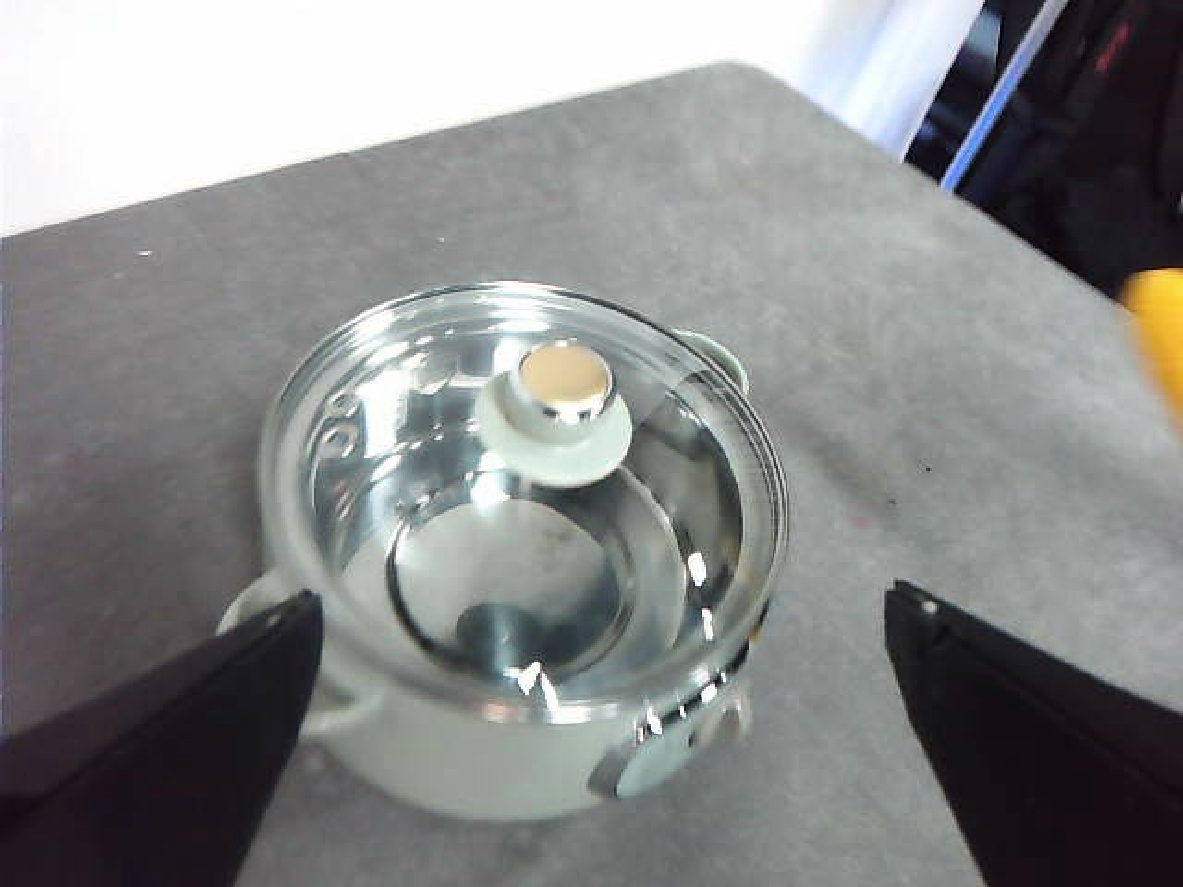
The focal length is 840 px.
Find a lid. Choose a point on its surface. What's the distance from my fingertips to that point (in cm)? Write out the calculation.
Where the fingertips would meet: at (604, 614), depth ≈ 13.3 cm
Lid: at (527, 499), depth ≈ 51.8 cm
Forward = object depth − fingertip depth = 51.8 − 13.3 = 38.5 cm
Right of the fingertips ≈ -4.8 cm
Down from the fingertips ≈ 0.7 cm
Total distance = √(forward² + right² + down²) = √(38.5² + (-4.8)² + 0.7²) = 38.8 cm
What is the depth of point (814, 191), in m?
0.86
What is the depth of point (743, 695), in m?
0.39
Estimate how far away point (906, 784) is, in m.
0.47
